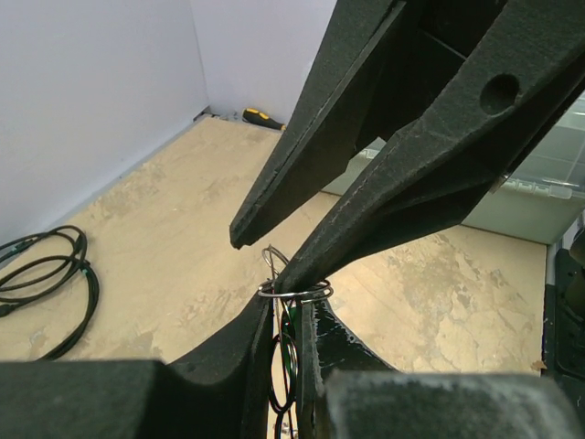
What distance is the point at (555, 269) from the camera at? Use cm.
Depth: 52.2 cm.
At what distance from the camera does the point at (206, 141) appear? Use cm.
Close to 82.1 cm.
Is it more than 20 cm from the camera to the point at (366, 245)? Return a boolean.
false
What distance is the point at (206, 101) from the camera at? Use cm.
About 94.2 cm from the camera.
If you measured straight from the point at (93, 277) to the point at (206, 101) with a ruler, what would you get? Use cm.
Just about 53.8 cm.
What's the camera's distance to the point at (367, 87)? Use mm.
I'd say 116 mm.
